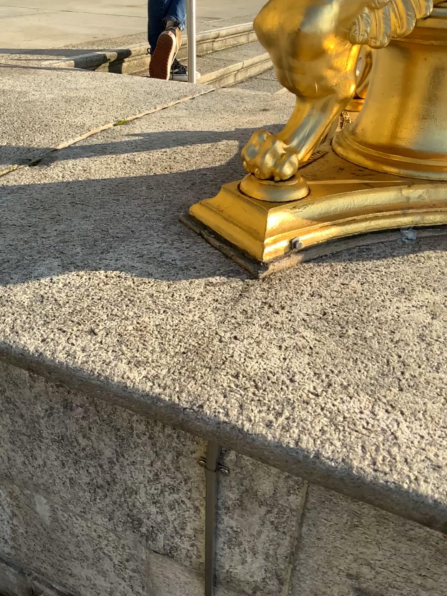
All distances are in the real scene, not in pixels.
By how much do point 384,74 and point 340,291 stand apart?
0.42 m

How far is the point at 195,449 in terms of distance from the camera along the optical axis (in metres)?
0.72

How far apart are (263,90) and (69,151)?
83 centimetres

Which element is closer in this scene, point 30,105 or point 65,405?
point 65,405

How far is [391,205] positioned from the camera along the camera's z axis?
31.5 inches

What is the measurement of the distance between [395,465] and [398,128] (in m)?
0.61

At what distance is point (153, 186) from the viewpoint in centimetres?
94

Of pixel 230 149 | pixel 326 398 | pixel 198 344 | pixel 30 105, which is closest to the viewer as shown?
pixel 326 398

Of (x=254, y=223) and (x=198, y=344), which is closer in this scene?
(x=198, y=344)

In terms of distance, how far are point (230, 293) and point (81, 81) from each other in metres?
1.38

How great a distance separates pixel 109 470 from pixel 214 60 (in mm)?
3455

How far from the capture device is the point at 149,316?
62cm

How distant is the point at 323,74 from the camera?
69 cm

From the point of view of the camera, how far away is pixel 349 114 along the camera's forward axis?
36.7 inches

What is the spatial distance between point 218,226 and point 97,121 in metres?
0.70

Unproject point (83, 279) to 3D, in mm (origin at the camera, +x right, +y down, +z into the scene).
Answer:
(-190, -17, 677)

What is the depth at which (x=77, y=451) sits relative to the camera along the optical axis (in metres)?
0.88

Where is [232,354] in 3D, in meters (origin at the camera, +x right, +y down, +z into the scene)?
(0.01, 0.07, 0.56)

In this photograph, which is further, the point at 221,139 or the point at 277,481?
the point at 221,139

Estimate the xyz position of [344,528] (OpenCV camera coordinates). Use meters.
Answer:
(0.17, 0.32, 0.67)

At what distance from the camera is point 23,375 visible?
0.82 meters

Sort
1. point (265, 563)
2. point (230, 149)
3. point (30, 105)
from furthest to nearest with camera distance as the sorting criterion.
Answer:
point (30, 105), point (230, 149), point (265, 563)

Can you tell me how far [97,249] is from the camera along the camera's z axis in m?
0.74
